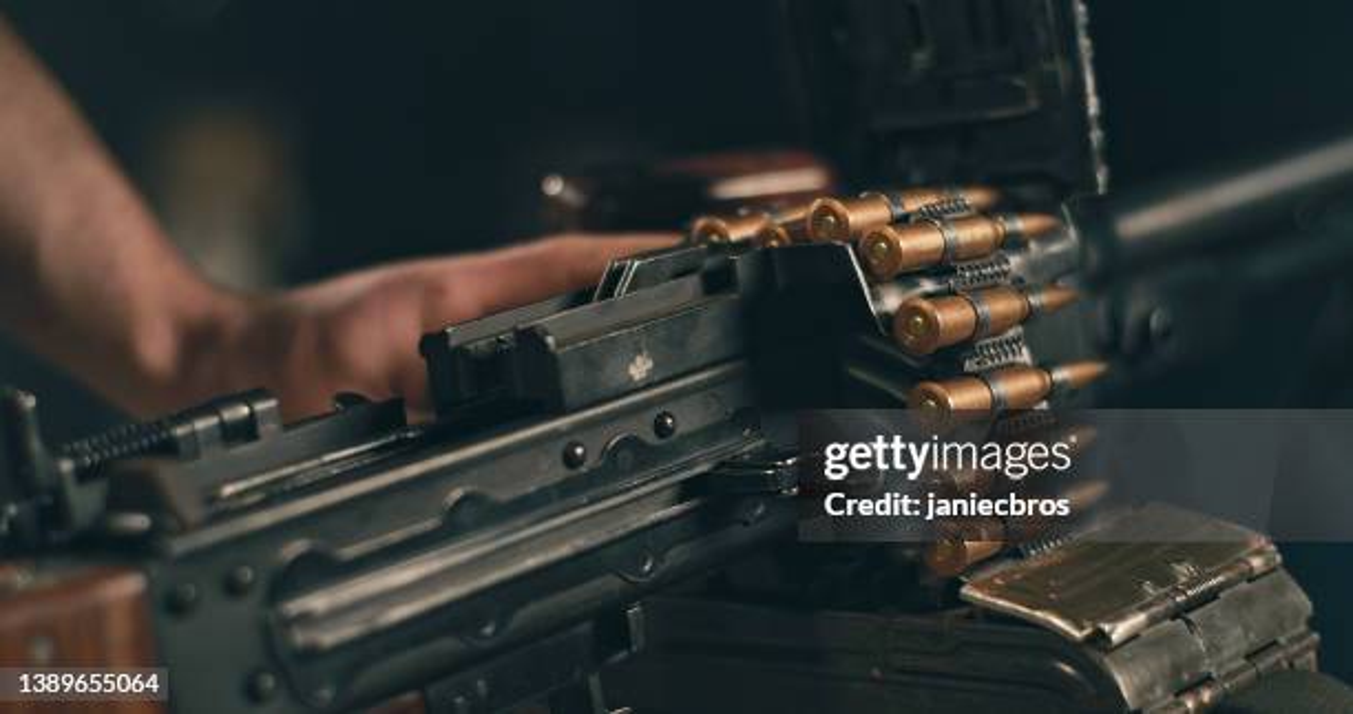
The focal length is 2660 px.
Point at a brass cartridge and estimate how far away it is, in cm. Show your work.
Location: (945, 242)
Endpoints: (861, 257), (1060, 222)
Size in the image = √((1060 - 861)² + (257 - 222)²) = 202 px
True size ≈ 6.6 cm
Depth = focal length · true size / size in the image = 2660 · 6.6 / 202 = 86.9 cm
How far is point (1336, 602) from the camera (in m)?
1.10
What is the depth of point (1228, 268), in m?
1.05
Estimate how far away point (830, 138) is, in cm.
108.4
